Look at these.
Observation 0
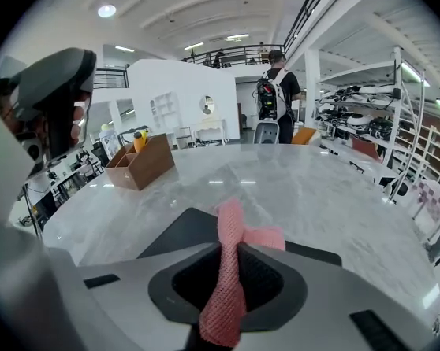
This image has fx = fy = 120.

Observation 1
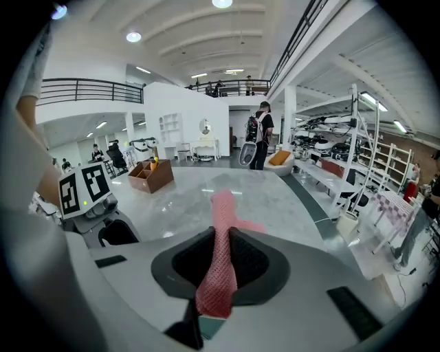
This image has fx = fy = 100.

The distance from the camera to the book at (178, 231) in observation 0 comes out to 0.149 m.
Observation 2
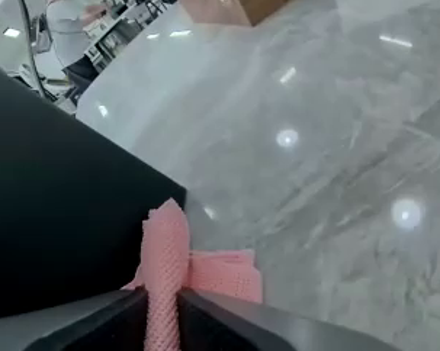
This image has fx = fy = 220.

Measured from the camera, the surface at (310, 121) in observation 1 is 1.594 m away.
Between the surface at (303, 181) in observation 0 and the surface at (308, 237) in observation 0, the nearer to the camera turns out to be the surface at (308, 237) in observation 0.
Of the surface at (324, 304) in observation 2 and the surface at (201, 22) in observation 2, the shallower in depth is the surface at (324, 304) in observation 2.
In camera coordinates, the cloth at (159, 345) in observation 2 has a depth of 0.088 m.
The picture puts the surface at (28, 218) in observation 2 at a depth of 0.071 m.
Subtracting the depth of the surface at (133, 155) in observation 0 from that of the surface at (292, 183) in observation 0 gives -0.090 m.
